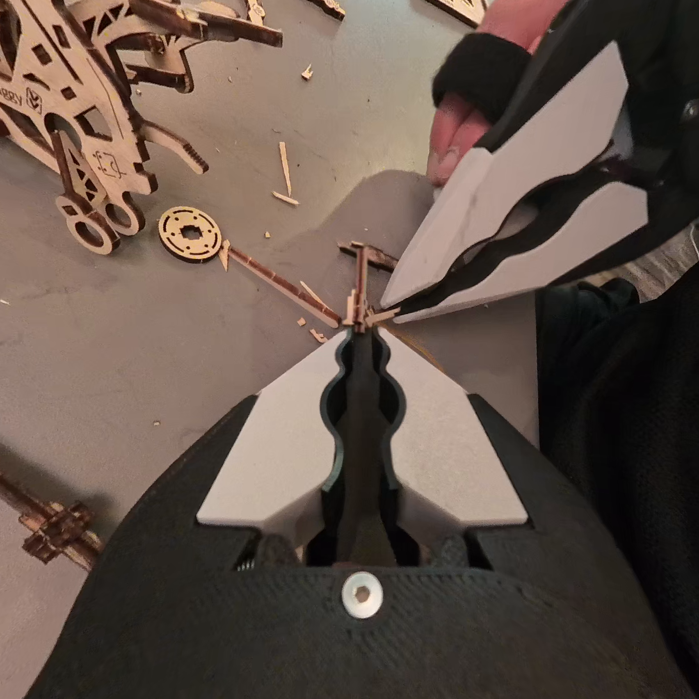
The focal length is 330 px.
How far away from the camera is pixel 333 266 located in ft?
0.53

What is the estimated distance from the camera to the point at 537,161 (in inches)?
4.27

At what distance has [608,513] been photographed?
0.16m

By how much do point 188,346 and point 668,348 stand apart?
24.5cm

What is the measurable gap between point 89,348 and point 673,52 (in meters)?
0.20

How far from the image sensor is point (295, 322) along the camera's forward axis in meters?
0.14

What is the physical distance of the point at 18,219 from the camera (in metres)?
0.11

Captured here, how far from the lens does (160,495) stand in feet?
0.22

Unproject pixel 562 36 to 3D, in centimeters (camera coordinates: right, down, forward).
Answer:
(5.9, -8.5, 9.3)

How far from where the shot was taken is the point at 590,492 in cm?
17.3

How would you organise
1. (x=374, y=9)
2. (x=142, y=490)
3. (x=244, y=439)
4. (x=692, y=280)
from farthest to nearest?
(x=374, y=9), (x=692, y=280), (x=142, y=490), (x=244, y=439)

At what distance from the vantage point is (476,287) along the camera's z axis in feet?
0.43

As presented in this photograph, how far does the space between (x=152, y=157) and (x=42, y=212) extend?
4.3 cm

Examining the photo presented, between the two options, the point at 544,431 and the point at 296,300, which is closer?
the point at 296,300

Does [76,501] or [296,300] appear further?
[296,300]

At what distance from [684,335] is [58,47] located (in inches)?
11.07

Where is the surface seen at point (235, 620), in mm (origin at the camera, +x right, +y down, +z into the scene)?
(-16, 38, 45)

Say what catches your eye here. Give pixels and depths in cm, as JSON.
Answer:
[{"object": "partly built wooden buggy", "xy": [47, 78], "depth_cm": 9.1}, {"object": "perforated disc", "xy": [190, 236], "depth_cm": 13.3}, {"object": "long notched stick", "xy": [282, 283], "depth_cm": 14.3}, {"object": "tiny wooden peg", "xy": [379, 315], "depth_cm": 14.7}]
